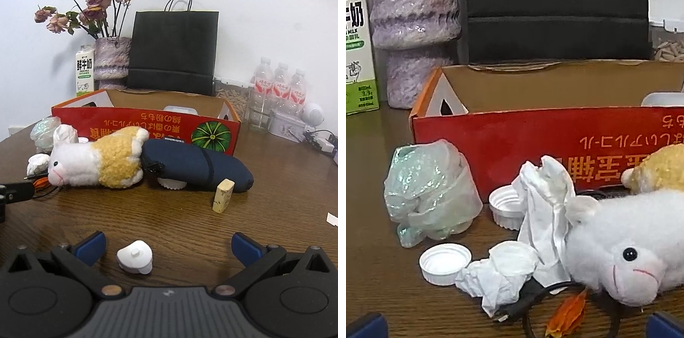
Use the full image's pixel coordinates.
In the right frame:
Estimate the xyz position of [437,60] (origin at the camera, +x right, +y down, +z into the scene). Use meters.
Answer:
(-0.114, -0.162, 0.583)

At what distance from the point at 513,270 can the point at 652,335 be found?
83mm

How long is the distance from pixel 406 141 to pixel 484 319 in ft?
1.009

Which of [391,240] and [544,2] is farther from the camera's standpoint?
[544,2]

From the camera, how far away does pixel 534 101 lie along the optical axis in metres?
0.515

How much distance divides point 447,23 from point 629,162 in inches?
14.82

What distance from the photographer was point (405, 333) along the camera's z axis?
0.622 feet

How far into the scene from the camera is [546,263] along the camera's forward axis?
210mm

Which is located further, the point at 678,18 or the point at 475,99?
the point at 678,18

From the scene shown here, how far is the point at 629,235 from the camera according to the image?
0.616 ft

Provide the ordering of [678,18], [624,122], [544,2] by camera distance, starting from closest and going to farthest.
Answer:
[624,122] → [544,2] → [678,18]

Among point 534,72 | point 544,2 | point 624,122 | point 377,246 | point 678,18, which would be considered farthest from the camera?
point 678,18

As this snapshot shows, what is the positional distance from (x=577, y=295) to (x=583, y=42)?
1.474 ft

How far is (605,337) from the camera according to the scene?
7.12 inches

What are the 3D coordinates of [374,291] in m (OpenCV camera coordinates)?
(-0.083, 0.070, 0.221)

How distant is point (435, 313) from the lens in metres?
0.203

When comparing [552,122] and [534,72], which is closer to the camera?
[552,122]

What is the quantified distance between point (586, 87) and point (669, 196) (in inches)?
13.15

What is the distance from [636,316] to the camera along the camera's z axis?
0.192 m

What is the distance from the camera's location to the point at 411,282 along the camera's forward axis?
22.9 centimetres

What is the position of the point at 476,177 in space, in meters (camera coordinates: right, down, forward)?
(-0.029, 0.006, 0.299)

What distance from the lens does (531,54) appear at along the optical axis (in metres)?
0.570

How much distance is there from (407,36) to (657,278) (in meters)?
0.483
